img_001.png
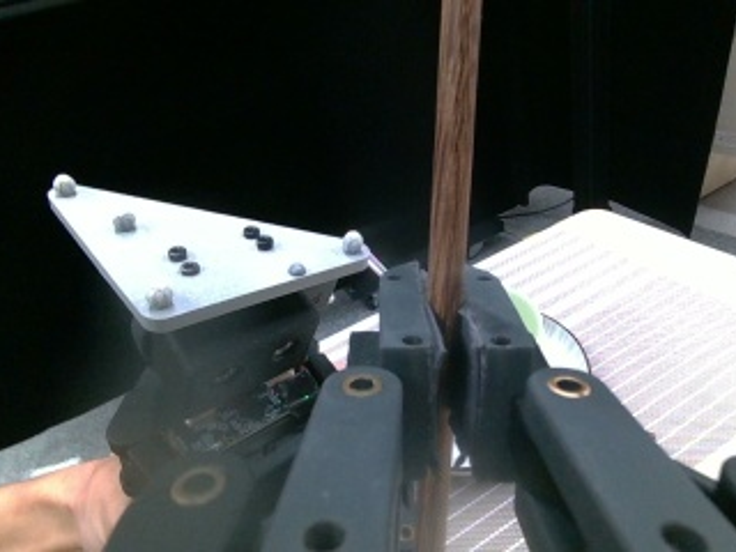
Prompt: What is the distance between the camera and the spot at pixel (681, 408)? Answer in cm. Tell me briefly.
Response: It's 34.8 cm away.

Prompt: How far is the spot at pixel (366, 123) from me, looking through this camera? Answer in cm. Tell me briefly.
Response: About 128.1 cm from the camera.

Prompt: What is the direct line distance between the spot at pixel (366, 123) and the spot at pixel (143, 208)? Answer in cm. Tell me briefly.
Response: Estimated: 120.0 cm.

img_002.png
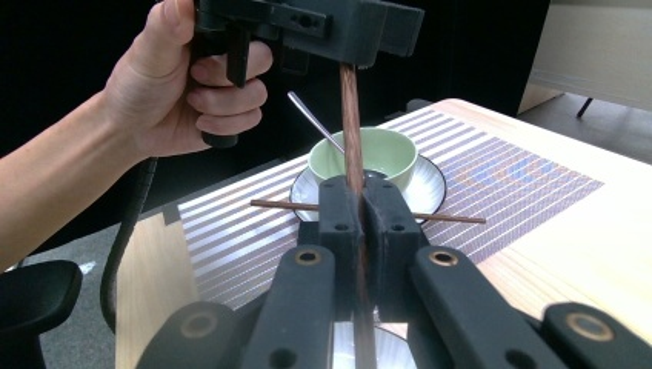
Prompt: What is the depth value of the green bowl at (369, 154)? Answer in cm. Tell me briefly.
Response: Around 42.4 cm.

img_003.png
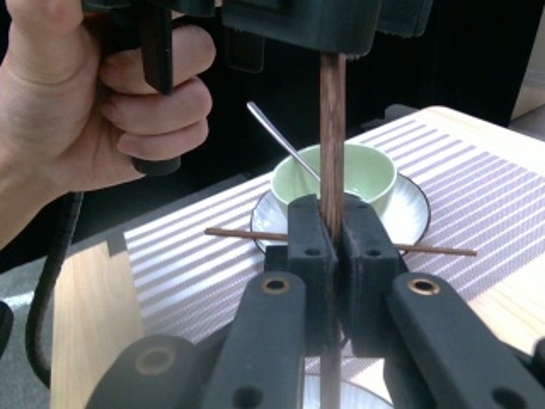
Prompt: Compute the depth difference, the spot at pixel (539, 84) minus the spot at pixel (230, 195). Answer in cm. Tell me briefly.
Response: 96.7 cm.

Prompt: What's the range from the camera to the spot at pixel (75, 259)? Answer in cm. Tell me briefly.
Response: Maybe 44.9 cm.

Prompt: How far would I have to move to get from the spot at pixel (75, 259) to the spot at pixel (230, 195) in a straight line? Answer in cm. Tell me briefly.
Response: Approximately 19.9 cm.

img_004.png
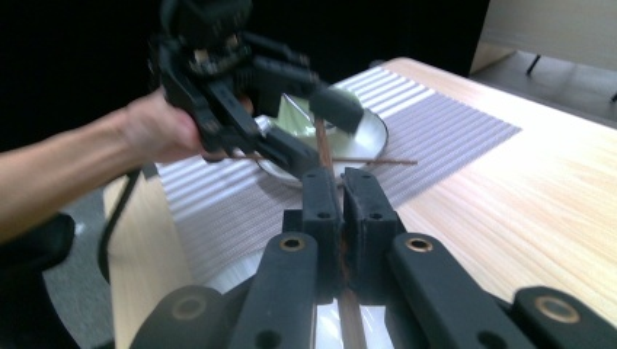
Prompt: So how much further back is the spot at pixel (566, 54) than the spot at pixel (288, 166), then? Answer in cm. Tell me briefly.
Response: The spot at pixel (566, 54) sits 114.3 cm further back.

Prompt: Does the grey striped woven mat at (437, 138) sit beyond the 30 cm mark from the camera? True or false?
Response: True

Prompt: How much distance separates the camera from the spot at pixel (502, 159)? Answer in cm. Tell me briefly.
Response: I'd say 38.5 cm.

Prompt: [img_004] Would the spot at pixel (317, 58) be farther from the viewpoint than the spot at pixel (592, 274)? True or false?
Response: True

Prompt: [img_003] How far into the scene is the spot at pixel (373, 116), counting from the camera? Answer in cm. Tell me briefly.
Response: 173.2 cm, roughly.

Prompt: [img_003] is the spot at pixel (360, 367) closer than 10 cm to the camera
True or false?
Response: False

